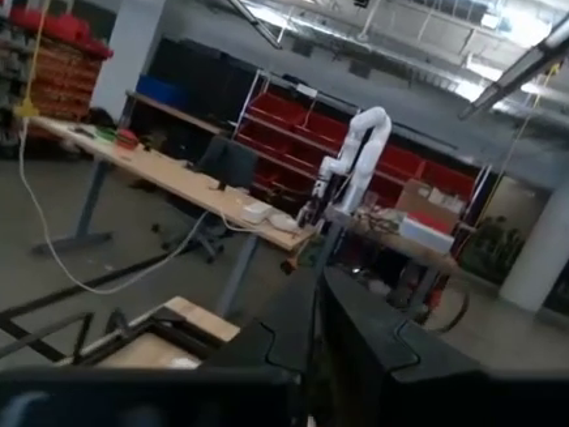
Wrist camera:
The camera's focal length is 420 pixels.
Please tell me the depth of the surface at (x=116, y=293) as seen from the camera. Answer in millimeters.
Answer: 2505 mm
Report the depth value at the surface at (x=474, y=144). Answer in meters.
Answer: 4.467 m
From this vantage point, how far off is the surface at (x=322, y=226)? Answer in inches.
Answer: 98.7 in
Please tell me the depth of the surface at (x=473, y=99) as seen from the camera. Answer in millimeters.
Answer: 4340 mm
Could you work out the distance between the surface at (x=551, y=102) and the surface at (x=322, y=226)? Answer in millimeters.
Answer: 2824 mm
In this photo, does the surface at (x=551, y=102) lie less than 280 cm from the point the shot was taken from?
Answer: no
